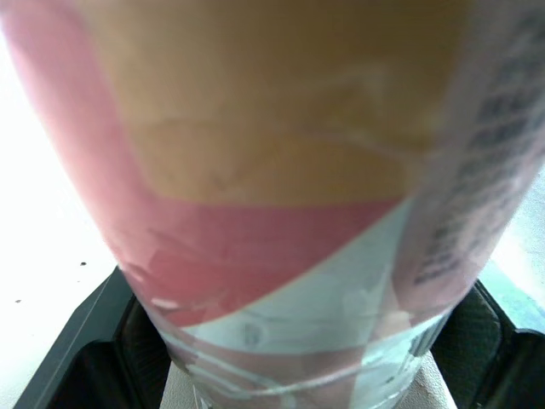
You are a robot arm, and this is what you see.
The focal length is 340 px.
Compared with the spot at x=444, y=378, is the spot at x=265, y=52 closer to the camera? Answer yes or no. -> yes
Compared with the spot at x=181, y=354, is the spot at x=329, y=89 closer to the camera? Answer yes or no. -> yes
Compared with the spot at x=539, y=257, is the spot at x=475, y=158 closer to the camera? Answer yes or no. -> yes
Distance of the spot at x=478, y=344 from the lens? (Unit: centimeters) Tell me briefly. -> The depth of the spot at x=478, y=344 is 6.4 cm.
What's the 3D distance the spot at x=444, y=378 to the spot at x=181, y=354? (Unit: centimeters) Tell me briefly. -> The 3D distance between the spot at x=444, y=378 and the spot at x=181, y=354 comes to 5.6 cm.
